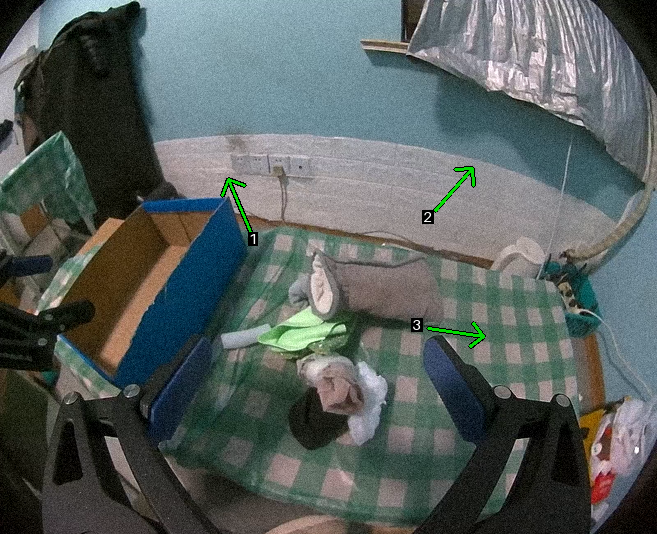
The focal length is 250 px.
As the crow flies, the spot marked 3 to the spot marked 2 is 57 cm.
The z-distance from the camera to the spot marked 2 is 64 cm.
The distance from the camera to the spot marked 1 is 100 cm.
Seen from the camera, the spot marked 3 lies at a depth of 32 cm.
